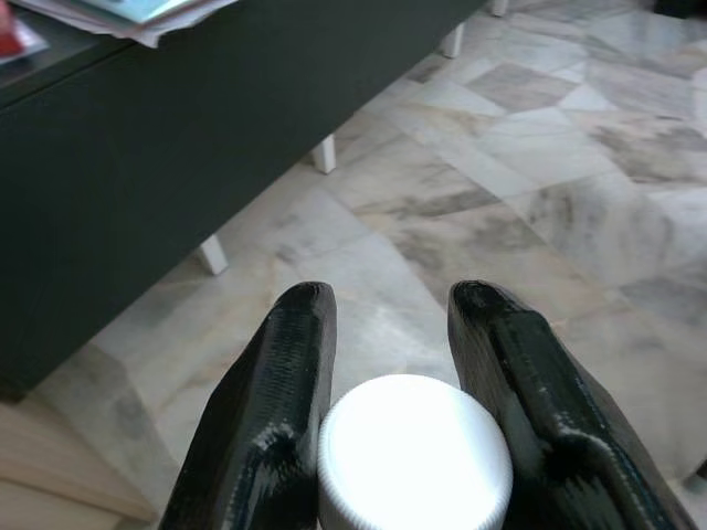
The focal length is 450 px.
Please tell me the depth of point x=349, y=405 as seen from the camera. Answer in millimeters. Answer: 66 mm
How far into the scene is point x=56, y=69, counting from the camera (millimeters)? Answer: 449 mm
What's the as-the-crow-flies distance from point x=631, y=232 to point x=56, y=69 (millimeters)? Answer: 1113 mm
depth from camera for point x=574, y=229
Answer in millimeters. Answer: 1042 mm
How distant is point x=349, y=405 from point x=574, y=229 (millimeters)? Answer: 1105 mm
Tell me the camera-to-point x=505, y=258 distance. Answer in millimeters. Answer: 990 mm
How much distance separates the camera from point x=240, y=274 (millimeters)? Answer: 960 mm
